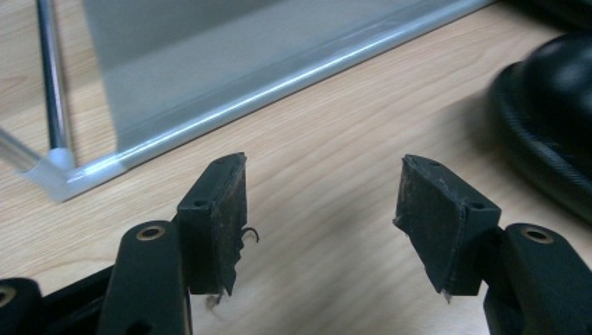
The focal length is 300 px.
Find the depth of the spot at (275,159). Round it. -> Its depth is about 16 centimetres.
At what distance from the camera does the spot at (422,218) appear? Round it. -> 9 centimetres from the camera.
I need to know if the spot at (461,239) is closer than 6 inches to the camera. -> Yes.
